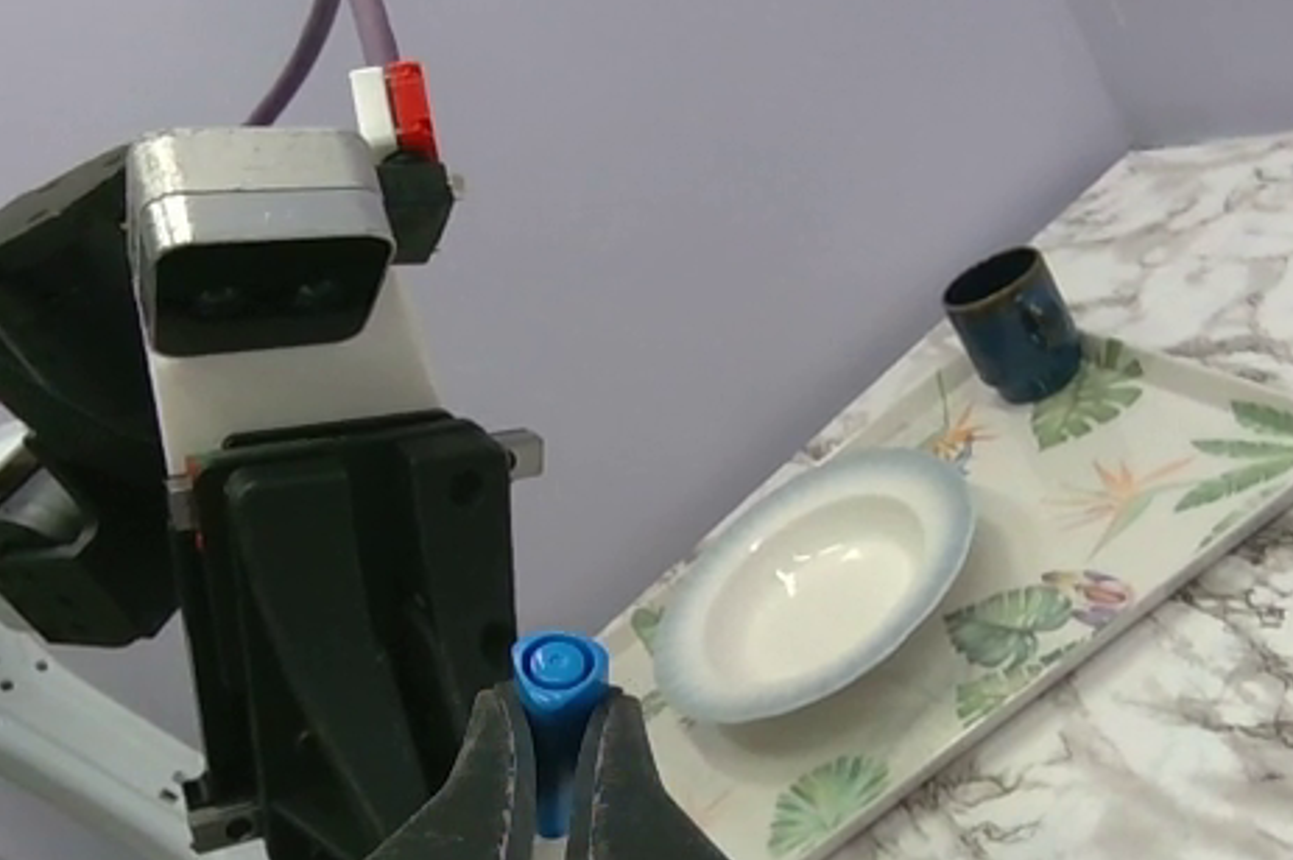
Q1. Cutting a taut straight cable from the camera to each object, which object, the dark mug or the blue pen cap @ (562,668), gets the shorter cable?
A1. the blue pen cap

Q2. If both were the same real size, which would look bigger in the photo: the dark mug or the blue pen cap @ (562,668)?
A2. the blue pen cap

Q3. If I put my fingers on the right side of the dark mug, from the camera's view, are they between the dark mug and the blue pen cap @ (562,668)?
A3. no

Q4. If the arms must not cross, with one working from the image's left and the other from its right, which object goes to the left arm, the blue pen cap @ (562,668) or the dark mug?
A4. the blue pen cap

